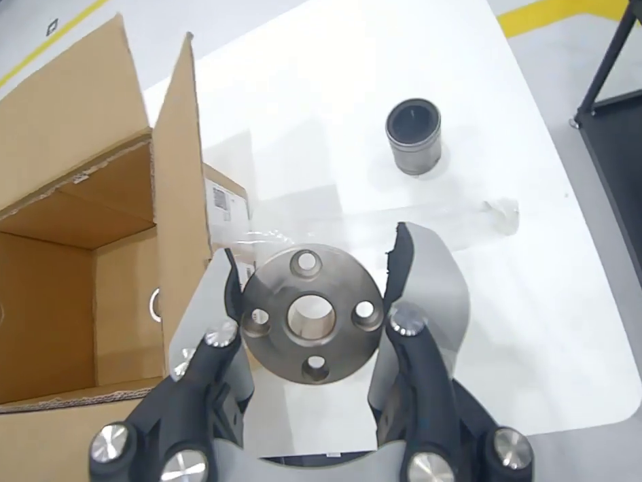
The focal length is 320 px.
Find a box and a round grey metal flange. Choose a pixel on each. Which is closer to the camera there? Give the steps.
Box: pixel (47, 341), depth ~ 43.0 cm
Round grey metal flange: pixel (312, 344), depth ~ 11.1 cm
Compare the depths: 11.1 < 43.0
Answer: round grey metal flange
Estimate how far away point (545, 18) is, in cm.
93.3
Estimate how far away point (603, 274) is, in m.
0.286
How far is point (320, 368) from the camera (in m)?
0.120
